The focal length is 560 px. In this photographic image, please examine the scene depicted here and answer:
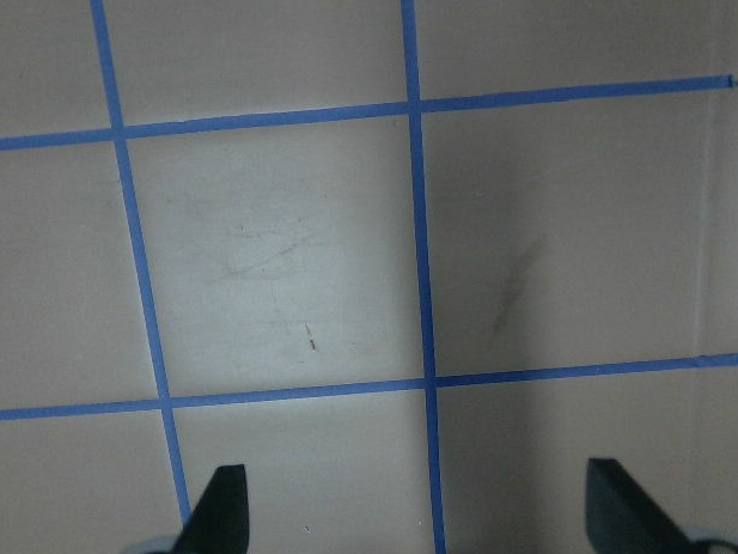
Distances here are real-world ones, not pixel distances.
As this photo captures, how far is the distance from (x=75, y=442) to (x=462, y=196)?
0.409m

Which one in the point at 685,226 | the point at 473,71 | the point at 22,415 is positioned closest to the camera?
the point at 473,71

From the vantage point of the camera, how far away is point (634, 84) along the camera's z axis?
17.24 inches

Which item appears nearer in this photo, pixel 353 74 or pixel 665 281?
pixel 353 74

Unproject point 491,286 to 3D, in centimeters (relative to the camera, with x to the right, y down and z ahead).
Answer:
(10.4, 0.8, 47.7)

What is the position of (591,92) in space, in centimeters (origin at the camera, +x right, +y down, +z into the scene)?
(17.6, -14.6, 44.0)

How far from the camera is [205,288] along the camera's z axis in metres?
0.478

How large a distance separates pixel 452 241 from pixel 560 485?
25.6 cm

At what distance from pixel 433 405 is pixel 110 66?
38.5 centimetres

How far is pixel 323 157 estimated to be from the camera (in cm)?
45.2

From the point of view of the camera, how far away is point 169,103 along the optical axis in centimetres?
44.3

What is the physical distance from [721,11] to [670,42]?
0.143 feet

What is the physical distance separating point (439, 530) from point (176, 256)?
34.8cm

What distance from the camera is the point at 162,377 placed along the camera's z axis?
49.7cm

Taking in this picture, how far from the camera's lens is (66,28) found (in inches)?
16.88

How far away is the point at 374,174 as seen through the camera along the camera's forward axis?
45.5 centimetres

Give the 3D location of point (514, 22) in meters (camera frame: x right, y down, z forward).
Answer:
(0.112, -0.196, 0.427)

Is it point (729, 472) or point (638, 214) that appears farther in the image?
point (729, 472)

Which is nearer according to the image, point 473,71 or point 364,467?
point 473,71

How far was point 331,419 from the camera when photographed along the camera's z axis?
502 millimetres

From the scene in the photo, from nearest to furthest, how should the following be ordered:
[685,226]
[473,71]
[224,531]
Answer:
[224,531]
[473,71]
[685,226]

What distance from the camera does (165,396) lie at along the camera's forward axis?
50.0 centimetres

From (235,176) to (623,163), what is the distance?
0.317 metres
